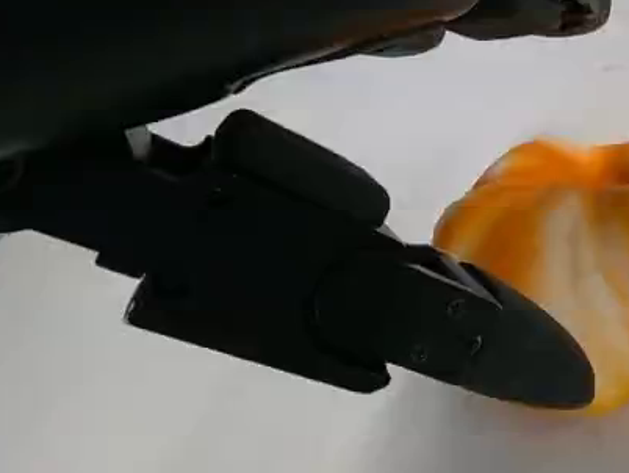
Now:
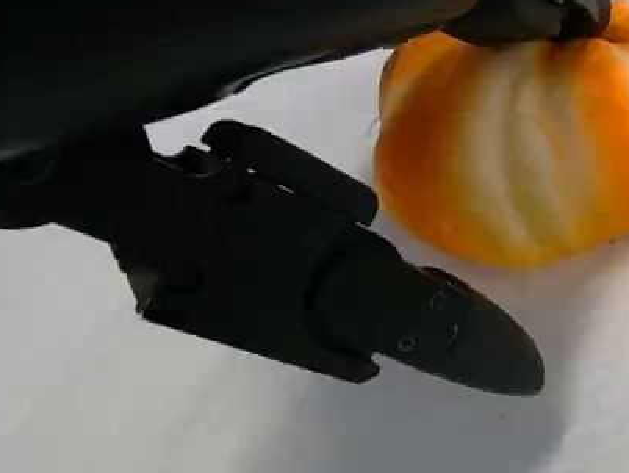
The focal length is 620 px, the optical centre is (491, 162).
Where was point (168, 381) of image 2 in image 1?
out of view
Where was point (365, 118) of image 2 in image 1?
hidden
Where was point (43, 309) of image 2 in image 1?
out of view
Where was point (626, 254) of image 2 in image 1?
out of view
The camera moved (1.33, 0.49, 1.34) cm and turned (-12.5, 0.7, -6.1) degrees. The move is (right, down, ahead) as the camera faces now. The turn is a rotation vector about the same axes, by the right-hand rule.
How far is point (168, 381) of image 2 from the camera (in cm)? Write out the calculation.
Same point in image 1: out of view, so can't triangulate
Estimated depth ≈ 19.4 cm
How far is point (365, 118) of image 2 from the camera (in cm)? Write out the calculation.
Same point in image 1: hidden, so can't triangulate
Estimated depth ≈ 24.6 cm
